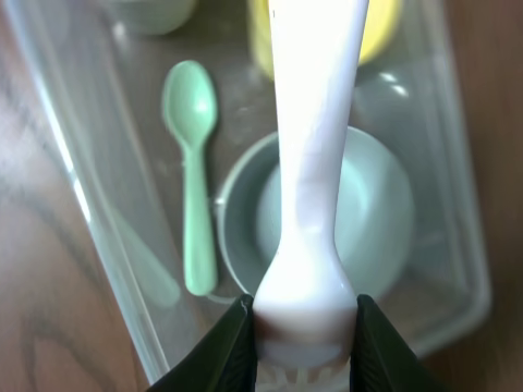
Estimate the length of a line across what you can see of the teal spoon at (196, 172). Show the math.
Physical span ≈ 16.3 cm
Edge pixels: (185, 61), (208, 293)
Span in the image = sqrt((208 - 185)^2 + (293 - 61)^2) = 233 px
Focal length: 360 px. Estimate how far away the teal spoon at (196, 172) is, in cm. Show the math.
Distance = focal length * physical span / span in the image = 360 * 16.3 / 233 = 25.2 cm
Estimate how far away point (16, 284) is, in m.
0.232
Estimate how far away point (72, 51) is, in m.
0.226
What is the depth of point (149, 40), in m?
0.236
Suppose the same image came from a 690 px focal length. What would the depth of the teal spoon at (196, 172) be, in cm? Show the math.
Distance = focal length * physical span / span in the image = 690 * 16.3 / 233 = 48.3 cm
